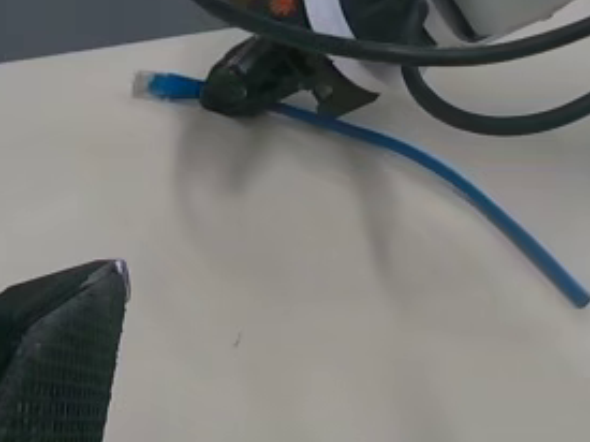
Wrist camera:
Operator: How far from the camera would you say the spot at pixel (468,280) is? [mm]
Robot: 304
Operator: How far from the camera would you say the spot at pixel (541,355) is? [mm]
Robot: 272
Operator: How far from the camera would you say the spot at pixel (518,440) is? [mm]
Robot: 247
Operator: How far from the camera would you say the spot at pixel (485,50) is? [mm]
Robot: 259
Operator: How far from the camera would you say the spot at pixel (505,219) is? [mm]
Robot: 322
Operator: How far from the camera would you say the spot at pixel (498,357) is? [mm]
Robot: 274
